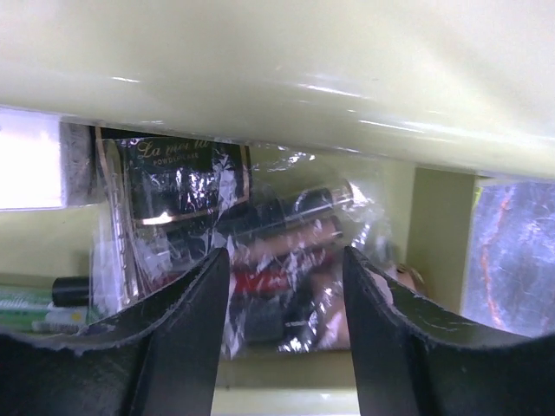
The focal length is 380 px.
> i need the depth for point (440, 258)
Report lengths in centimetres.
17.6 cm
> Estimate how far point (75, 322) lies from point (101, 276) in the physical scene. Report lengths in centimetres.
3.0 cm
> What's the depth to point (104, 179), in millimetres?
162 mm
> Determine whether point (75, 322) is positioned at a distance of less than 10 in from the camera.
Yes
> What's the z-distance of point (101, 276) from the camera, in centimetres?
15.6 cm
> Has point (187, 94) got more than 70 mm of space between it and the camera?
Yes
